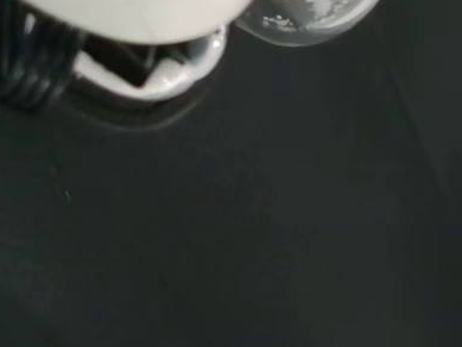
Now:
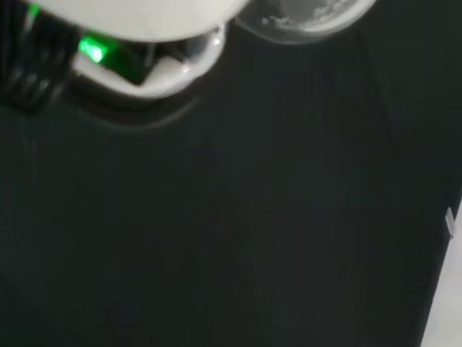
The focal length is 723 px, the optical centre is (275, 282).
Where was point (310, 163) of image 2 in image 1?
[349, 203]
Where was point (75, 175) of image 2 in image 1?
[110, 221]
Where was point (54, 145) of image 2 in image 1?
[87, 193]
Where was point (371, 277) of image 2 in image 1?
[421, 317]
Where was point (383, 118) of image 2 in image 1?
[421, 156]
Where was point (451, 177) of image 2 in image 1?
out of view
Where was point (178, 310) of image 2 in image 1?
out of view
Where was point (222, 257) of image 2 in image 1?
[264, 299]
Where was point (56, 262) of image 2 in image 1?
[94, 308]
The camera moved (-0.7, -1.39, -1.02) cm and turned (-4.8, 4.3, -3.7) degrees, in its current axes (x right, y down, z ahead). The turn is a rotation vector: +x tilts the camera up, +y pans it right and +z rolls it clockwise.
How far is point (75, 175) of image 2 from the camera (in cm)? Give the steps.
In image 1: (110, 221)
Lens distortion: small
Corrected for the turn = (110, 221) rotated by (4.8, -4.3, 3.7) degrees = (56, 145)
Disparity in y = 145 - 175 = -30 px
Pixels from centre = 145 - 282 = -137 px
Depth = (focal length · move down - pixels from centre · move ahead) / disparity = (723 · (-1.39) - (-137) · (-1.02)) / (-30) = (-1004.97 - 139.74) / (-30) = -1144.71 / (-30) = 38.2 cm
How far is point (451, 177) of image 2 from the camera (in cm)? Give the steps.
In image 1: out of view, so can't triangulate
Estimated depth ≈ 96.9 cm
